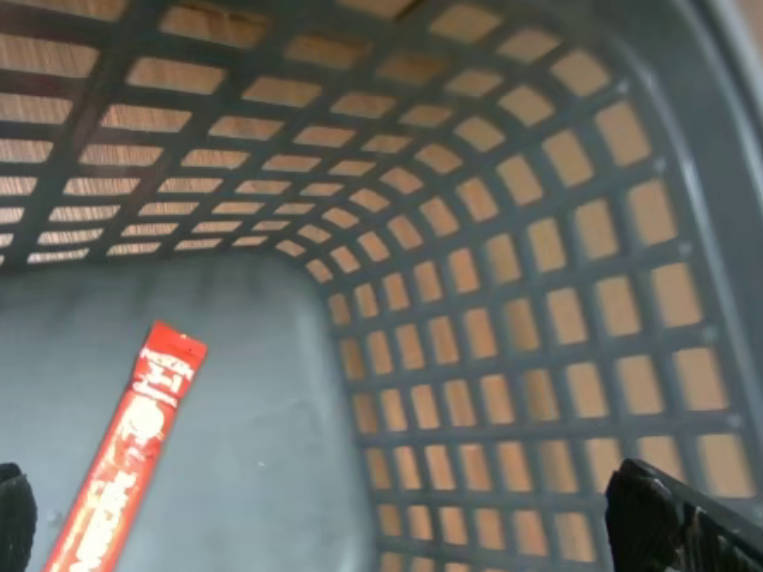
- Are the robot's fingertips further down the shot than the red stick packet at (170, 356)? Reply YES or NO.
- YES
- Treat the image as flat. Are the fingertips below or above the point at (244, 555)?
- above
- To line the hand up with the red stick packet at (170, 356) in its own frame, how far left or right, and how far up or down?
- 7.9 cm left; 8.4 cm down
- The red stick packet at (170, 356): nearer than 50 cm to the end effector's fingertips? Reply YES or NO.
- YES
